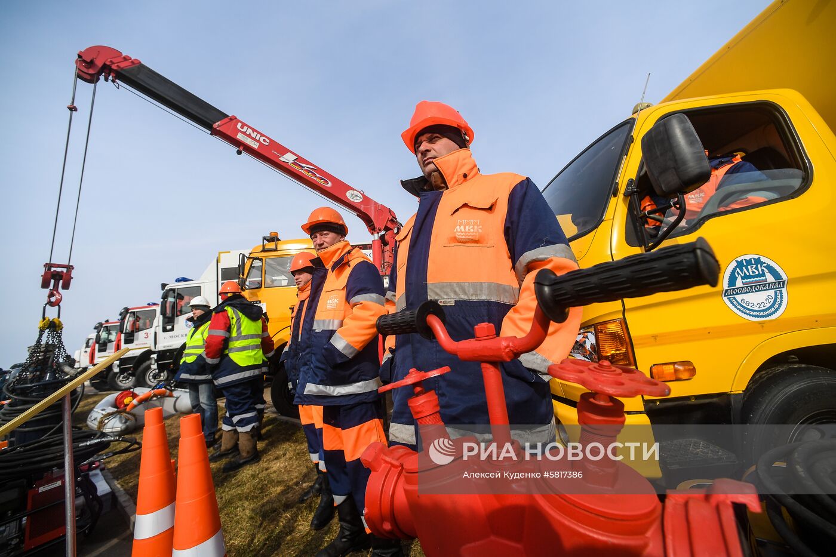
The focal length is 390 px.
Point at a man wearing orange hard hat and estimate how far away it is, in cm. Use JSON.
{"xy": [473, 279], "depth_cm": 108.3}
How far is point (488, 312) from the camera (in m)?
1.054
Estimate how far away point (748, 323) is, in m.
1.319
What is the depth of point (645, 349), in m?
1.314
